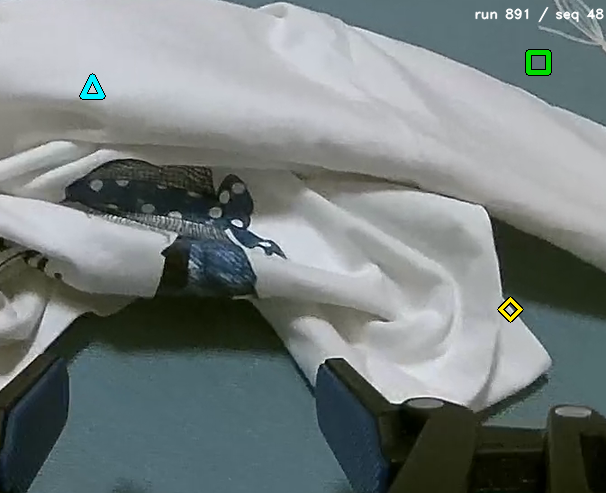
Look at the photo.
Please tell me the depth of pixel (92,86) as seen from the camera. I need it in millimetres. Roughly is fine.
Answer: 207
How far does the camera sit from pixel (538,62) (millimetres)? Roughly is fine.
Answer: 348
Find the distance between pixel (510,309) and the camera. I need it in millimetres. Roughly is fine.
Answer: 237
